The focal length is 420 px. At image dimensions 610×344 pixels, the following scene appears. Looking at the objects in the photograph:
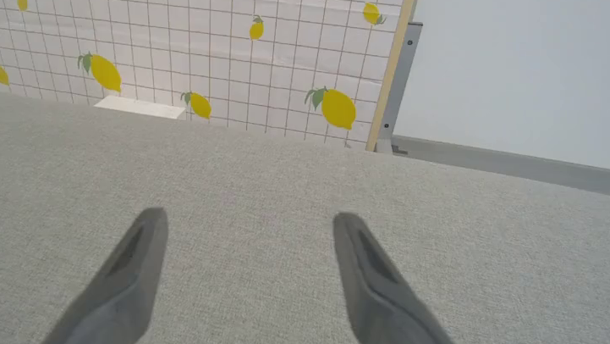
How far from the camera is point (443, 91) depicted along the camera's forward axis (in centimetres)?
114.4

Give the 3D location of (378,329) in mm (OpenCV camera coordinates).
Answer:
(14, 30, 83)

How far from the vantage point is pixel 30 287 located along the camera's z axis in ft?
0.818

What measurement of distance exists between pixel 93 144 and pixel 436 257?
13.47 inches

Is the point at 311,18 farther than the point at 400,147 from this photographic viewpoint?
No

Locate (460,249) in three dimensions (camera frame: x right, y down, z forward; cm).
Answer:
(12.4, 6.3, 35.8)

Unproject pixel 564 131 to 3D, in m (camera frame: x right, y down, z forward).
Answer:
(0.649, -0.100, 1.164)

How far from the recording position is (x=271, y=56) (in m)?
0.941

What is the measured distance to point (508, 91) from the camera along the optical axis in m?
1.127

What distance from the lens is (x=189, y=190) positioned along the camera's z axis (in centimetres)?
36.4

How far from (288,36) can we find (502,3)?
497mm

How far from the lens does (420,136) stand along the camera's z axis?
1.215 metres

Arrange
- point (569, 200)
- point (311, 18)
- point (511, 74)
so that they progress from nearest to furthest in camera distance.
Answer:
point (569, 200)
point (311, 18)
point (511, 74)

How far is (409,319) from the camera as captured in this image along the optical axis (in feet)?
0.259

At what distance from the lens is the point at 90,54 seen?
3.218 ft

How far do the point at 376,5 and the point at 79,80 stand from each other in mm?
749

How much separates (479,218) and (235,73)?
70.3cm

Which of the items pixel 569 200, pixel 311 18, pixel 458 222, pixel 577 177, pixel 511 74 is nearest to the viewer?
pixel 458 222

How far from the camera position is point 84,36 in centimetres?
95.6

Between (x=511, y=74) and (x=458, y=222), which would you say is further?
(x=511, y=74)

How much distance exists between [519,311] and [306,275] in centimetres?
14.7

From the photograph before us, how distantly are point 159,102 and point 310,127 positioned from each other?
388 mm

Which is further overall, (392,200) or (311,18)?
(311,18)
